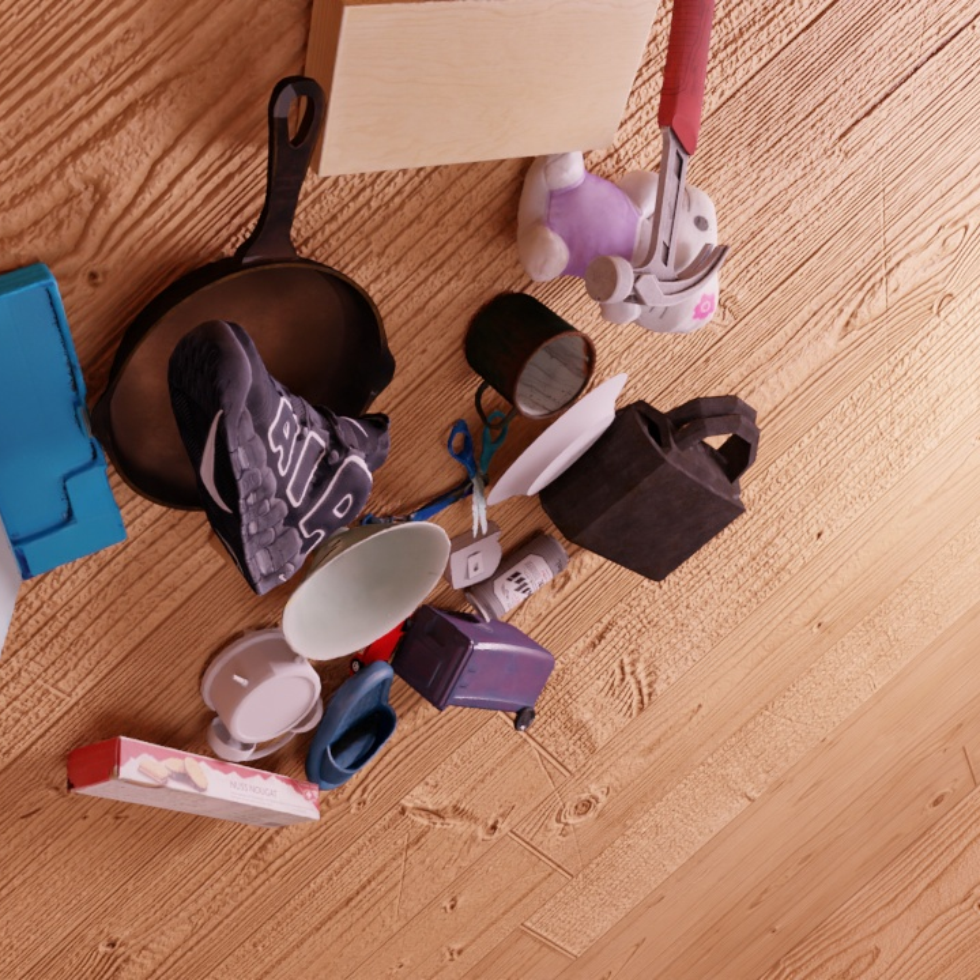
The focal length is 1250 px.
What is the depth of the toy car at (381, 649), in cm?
124.4
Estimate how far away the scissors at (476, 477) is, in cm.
116.5
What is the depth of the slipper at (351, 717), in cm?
126.4
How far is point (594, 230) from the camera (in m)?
0.987
